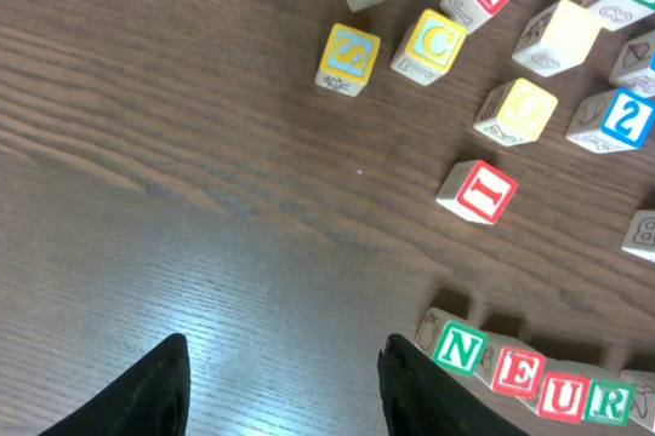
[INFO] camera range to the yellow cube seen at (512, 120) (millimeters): 240
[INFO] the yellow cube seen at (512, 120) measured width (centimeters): 3.9
